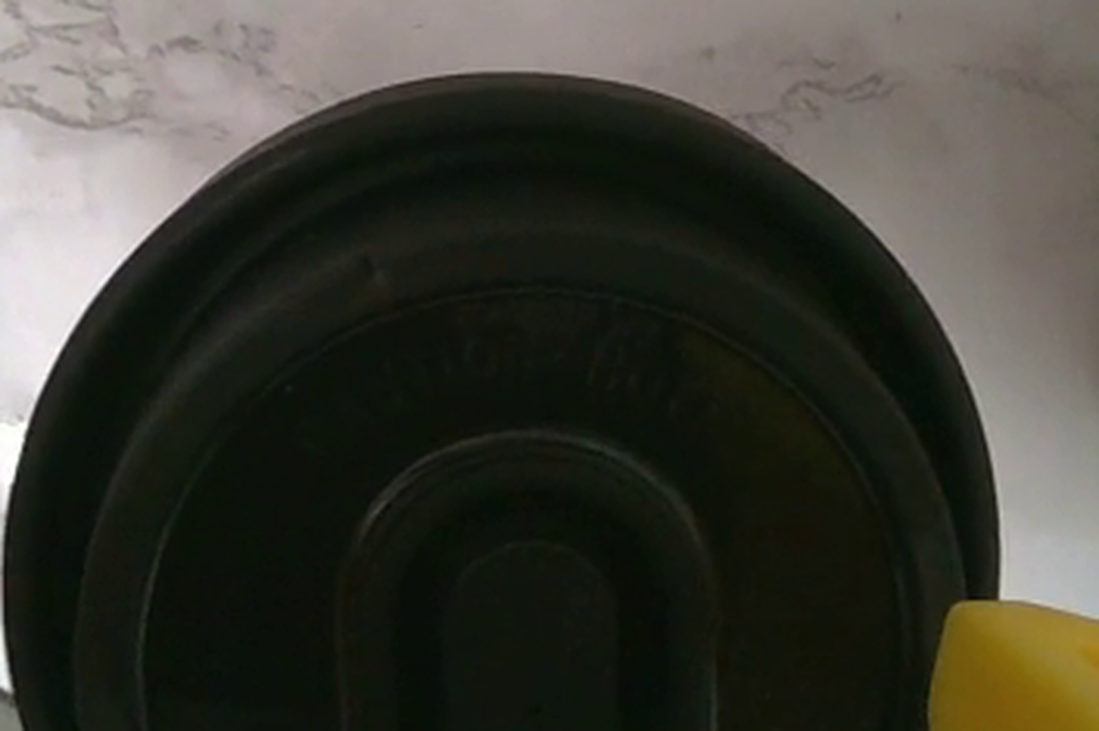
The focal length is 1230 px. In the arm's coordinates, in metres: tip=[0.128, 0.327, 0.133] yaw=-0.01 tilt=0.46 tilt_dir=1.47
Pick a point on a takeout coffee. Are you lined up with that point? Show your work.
Takeout coffee: at (496, 521)
Going straight down, the gripper lands at: (438, 653)
Gap right in the image ≈ 0.005 m
Gap up in the image ≈ 0.011 m
Image right, in the arm's axes = (cos(yaw), sin(yaw)) = (cos(-0.01), sin(-0.01)) = (1.000, -0.010)
Image up, in the arm's axes = (-sin(yaw), cos(yaw)) = (0.010, 1.000)
Move = gap right × image right + gap up × image up = 0.005 × (1.000, -0.010) + 0.011 × (0.010, 1.000) = (0.005, 0.011) m
Goal = tip + move = (0.128, 0.327) + (0.005, 0.011) = (0.133, 0.338) m
Length of the move = √(0.005² + 0.011²) = 0.012 m
Lined up (within 0.02 m)? 0.012 < 0.02, so yes
